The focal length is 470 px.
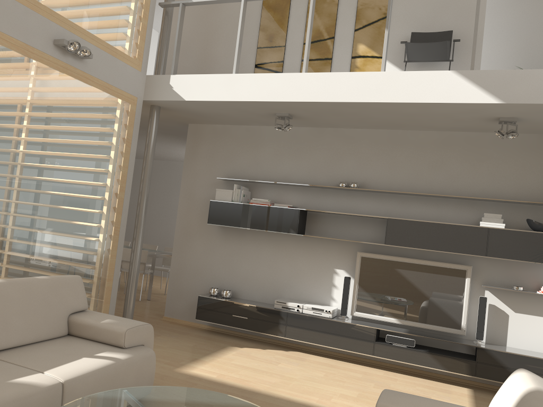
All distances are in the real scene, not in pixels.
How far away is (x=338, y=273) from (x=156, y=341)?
221 centimetres

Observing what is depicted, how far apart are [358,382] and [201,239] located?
278cm

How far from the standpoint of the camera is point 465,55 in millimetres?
5281

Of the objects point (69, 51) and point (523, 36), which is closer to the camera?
point (69, 51)

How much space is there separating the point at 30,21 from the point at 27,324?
254 cm

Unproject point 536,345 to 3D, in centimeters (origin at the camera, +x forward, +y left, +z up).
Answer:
(477, -269, -144)

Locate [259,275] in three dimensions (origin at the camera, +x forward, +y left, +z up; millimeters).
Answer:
(5929, 157, -906)

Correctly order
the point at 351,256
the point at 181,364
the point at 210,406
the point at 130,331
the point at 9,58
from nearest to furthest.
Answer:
the point at 210,406 → the point at 130,331 → the point at 9,58 → the point at 181,364 → the point at 351,256

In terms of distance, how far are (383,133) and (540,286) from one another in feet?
7.63

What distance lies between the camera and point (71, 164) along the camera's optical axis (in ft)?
15.0

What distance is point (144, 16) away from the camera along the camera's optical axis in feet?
17.6

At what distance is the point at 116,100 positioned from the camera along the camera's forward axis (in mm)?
5066

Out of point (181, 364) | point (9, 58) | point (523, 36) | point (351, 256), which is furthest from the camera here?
point (523, 36)

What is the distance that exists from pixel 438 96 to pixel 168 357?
3588mm

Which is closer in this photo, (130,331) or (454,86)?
(130,331)

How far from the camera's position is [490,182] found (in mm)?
5066

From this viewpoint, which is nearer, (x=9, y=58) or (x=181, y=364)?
(x=9, y=58)

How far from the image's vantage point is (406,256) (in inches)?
209

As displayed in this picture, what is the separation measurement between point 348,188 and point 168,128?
3.07 meters

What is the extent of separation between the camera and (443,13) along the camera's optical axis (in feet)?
17.8

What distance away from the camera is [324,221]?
5.69 metres

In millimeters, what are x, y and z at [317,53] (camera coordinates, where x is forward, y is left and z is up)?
(5916, -577, 1891)

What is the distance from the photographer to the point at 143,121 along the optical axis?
22.1 feet
